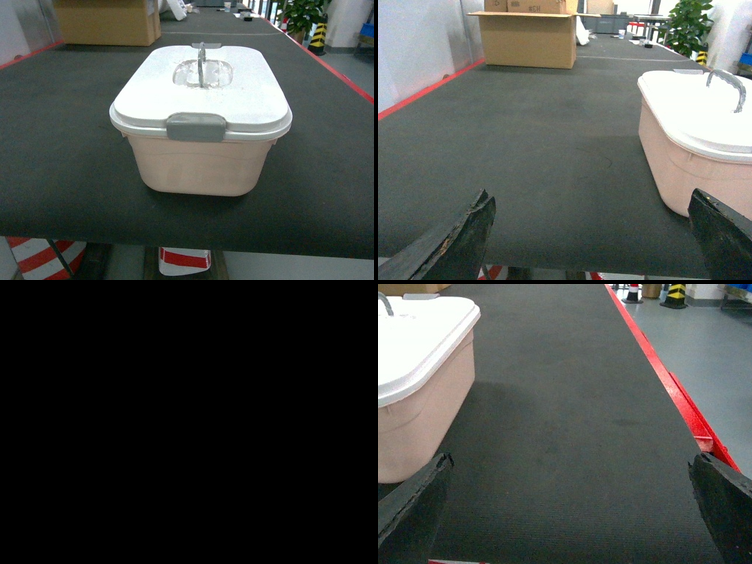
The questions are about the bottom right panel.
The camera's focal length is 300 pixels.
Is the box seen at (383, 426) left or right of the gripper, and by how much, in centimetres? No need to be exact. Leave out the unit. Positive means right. -17
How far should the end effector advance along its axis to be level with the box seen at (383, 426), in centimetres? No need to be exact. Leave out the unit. 16
